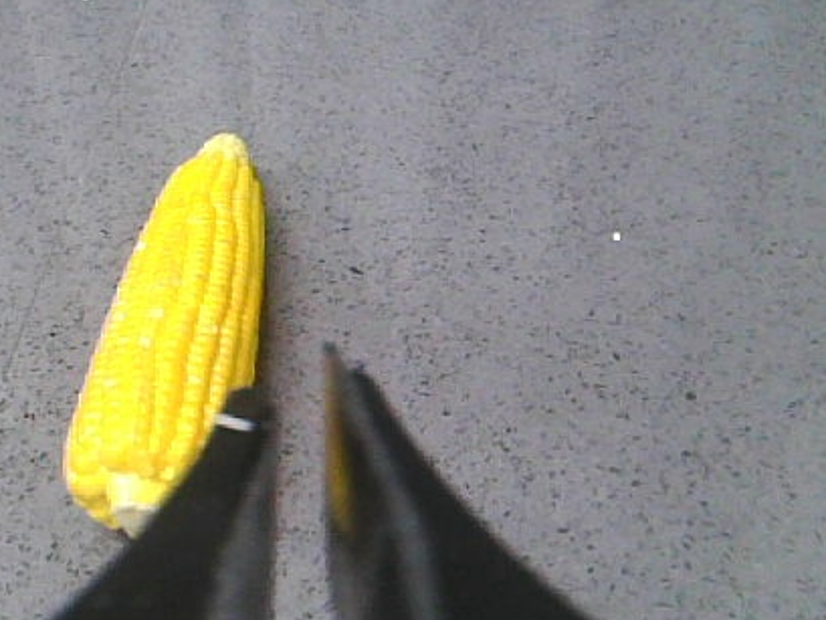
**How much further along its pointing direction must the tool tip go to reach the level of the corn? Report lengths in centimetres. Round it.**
17 cm

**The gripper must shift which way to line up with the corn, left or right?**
left

